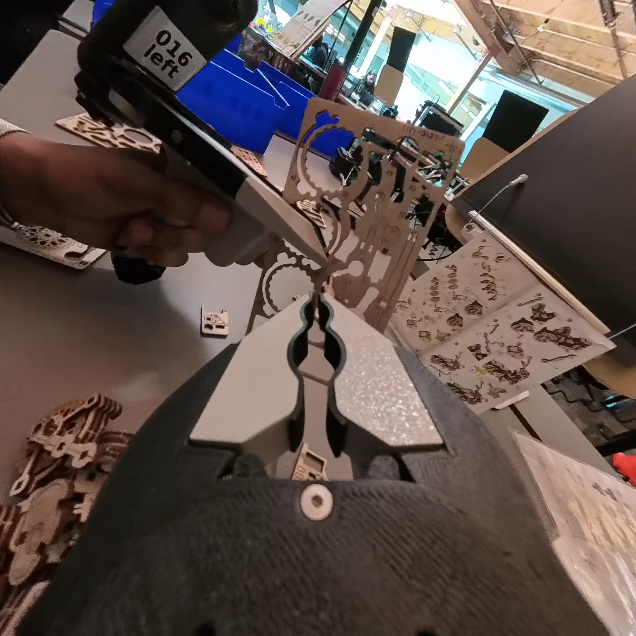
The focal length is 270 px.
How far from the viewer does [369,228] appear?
155mm

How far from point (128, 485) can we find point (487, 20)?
798.7cm

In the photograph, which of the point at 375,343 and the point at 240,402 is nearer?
the point at 240,402

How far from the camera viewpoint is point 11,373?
14.8 cm

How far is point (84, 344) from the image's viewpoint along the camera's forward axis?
17.5 cm

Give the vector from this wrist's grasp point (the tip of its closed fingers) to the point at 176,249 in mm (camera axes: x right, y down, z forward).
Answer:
(-100, -34, 37)

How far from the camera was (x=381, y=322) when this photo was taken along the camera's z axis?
0.167m

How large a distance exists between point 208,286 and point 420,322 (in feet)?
0.850

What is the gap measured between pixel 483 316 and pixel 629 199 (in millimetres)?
196

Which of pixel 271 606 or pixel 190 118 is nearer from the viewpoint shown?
pixel 271 606

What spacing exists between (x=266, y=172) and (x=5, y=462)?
0.533 metres

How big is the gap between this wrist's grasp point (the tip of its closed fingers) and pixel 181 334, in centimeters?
12.7

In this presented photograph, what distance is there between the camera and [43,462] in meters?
0.117

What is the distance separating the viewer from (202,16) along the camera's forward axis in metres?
0.153

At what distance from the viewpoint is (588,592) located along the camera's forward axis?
0.243m

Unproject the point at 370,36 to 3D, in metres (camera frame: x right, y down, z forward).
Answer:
(0.947, -5.042, 4.781)

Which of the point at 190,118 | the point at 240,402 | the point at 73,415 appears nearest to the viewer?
the point at 240,402

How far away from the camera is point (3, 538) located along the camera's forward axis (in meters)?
0.097

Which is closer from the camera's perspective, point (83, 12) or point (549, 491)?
point (549, 491)

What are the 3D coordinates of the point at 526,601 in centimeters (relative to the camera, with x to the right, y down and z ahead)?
(3.1, 4.2, 3.9)

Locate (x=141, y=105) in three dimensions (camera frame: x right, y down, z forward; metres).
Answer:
(-0.088, -0.106, 0.133)

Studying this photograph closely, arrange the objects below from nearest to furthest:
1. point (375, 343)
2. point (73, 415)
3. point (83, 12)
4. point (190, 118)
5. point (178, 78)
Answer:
point (375, 343), point (73, 415), point (190, 118), point (178, 78), point (83, 12)

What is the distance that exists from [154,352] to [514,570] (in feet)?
0.699

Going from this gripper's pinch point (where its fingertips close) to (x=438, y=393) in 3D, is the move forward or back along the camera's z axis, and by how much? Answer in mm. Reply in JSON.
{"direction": "back", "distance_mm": 76}

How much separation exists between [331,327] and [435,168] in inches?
4.20

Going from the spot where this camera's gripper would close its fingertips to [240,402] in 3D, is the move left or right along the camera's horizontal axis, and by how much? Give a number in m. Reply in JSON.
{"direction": "left", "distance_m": 0.021}

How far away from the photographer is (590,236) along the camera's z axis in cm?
30.1
